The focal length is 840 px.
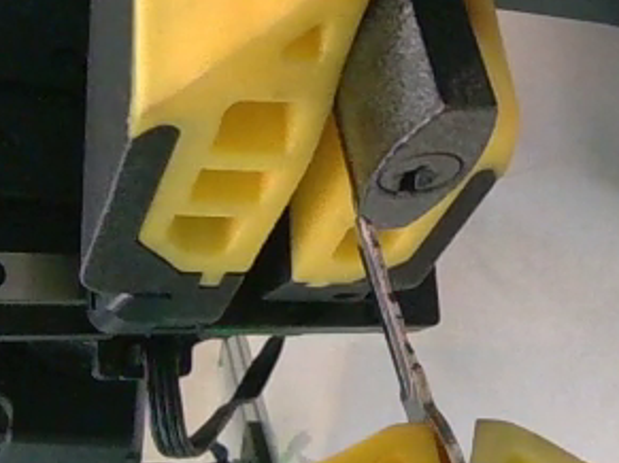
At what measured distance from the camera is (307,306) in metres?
0.161

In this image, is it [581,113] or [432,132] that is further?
[581,113]

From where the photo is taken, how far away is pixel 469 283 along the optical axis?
0.285 metres

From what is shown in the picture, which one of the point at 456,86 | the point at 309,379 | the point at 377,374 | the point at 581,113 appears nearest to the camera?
the point at 456,86

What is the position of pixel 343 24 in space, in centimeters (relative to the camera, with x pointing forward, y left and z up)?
(10.1, -0.4, 2.5)

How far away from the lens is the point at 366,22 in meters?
0.103

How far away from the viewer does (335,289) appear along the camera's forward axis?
0.152 m

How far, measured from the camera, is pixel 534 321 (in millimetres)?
236

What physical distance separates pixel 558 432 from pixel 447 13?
0.511ft

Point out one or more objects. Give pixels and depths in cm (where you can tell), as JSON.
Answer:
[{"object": "dark padlock", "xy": [430, 88], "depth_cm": 9.2}, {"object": "thin key", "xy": [409, 351]}, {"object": "keyhole", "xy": [415, 175], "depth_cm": 10.5}]

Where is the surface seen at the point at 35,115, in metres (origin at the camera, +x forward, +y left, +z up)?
(0.158, 0.049, 0.021)

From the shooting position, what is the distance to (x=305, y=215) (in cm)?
13.0

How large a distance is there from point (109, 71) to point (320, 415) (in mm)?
375

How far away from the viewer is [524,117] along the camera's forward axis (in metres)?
0.252

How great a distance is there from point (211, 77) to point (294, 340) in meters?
0.454

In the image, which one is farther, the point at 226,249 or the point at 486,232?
the point at 486,232

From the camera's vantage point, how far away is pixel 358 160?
0.107m
